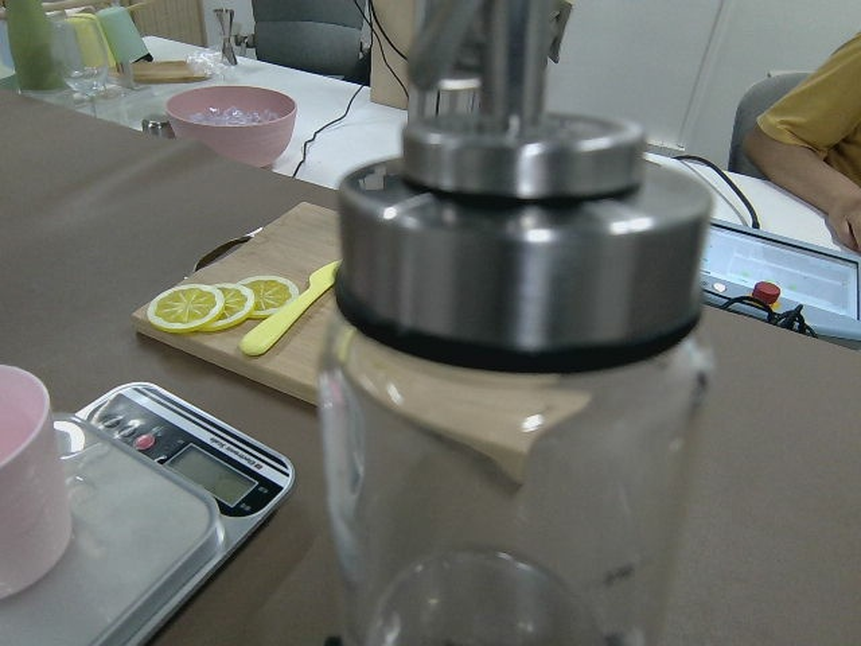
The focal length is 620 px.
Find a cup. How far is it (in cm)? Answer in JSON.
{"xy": [34, 498], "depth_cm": 25.5}
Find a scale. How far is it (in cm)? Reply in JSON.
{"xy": [171, 487], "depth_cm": 33.3}
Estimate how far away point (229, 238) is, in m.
0.620
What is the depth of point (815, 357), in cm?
53.7
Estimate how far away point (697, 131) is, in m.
2.238
